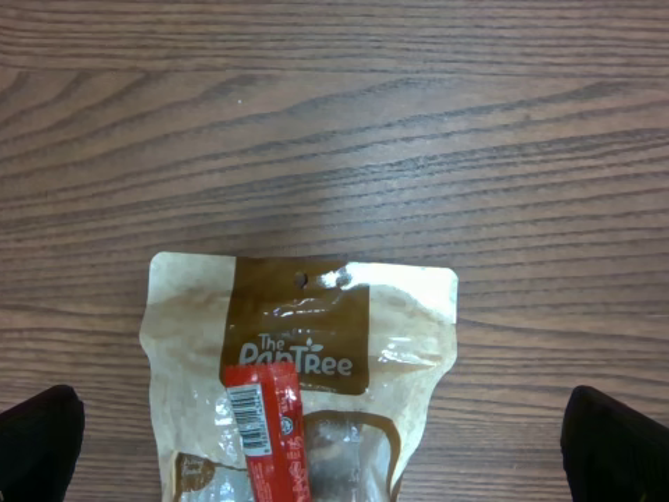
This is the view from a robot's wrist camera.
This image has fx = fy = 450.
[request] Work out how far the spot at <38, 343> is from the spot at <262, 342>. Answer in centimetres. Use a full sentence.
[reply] The spot at <262, 342> lies at a distance from the spot at <38, 343> of about 12.4 cm.
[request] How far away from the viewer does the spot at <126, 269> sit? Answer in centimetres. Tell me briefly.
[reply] The spot at <126, 269> sits 23.2 cm from the camera.
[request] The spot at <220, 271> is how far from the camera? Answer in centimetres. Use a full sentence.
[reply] The spot at <220, 271> lies at roughly 23.3 cm from the camera.
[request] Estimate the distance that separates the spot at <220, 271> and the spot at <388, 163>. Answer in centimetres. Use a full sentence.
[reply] Going straight from the spot at <220, 271> to the spot at <388, 163> covers 10.2 cm.
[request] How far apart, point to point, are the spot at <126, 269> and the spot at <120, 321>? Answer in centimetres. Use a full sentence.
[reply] The distance of the spot at <126, 269> from the spot at <120, 321> is about 2.8 cm.
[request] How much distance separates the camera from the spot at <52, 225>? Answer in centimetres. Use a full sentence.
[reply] The estimated depth of the spot at <52, 225> from the camera is 23.0 cm.
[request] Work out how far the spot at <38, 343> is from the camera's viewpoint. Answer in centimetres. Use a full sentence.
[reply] From the viewpoint of this photo, the spot at <38, 343> is 23.3 cm away.
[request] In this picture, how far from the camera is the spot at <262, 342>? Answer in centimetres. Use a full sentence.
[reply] The distance between the camera and the spot at <262, 342> comes out to 21.7 cm.
